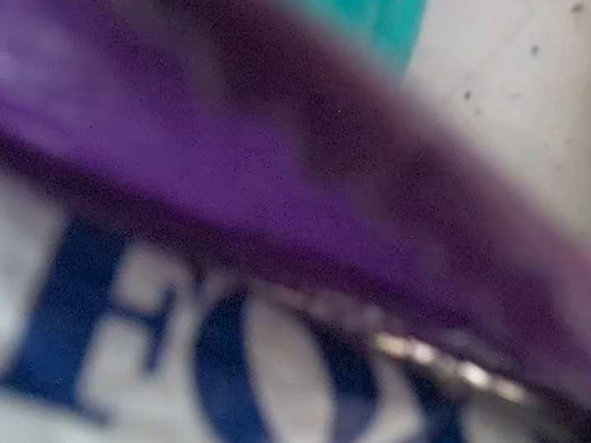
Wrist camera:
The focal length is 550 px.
1. Tell me the distance between the camera and the spot at [560, 107]. I need it in cm. Round it.
9
2. Length of the straight line joining the spot at [584, 241] and the spot at [560, 107] (cm)? Round it.
2
3. Give me the direct distance from the spot at [478, 100] to the spot at [587, 149]. I need it in cm. Round it.
2
4. 4 cm: is the spot at [478, 100] farther than that from the camera? Reply YES or NO.
YES
